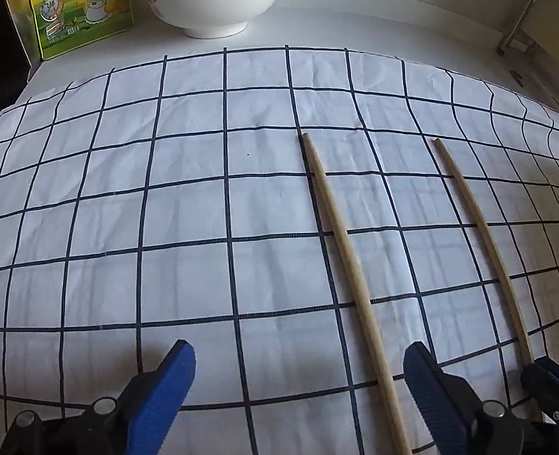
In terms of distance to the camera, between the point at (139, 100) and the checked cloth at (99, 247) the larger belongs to the point at (139, 100).
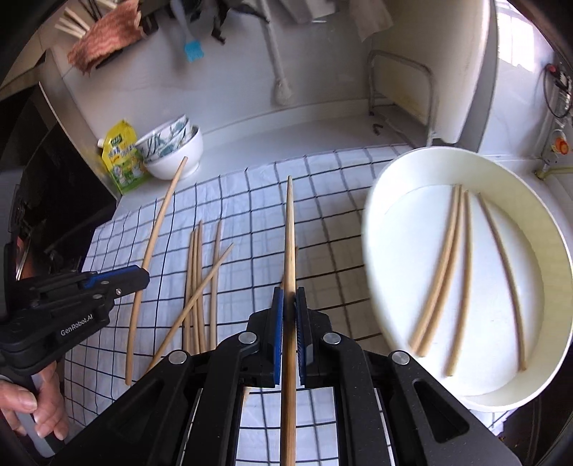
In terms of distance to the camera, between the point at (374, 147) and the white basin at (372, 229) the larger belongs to the point at (374, 147).
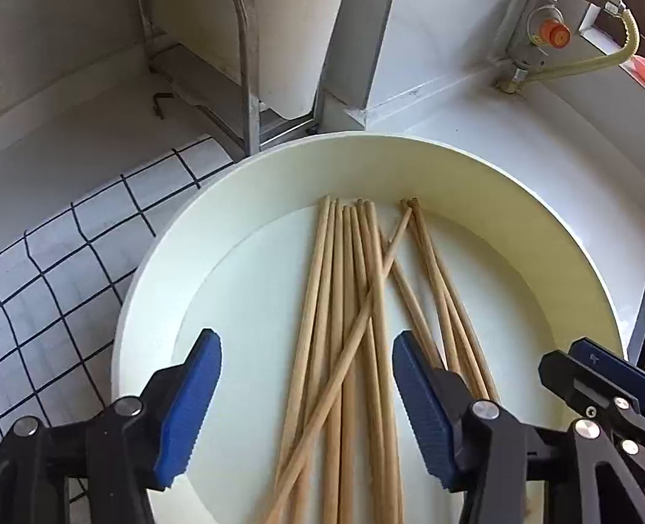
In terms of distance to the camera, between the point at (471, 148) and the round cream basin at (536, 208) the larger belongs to the point at (471, 148).
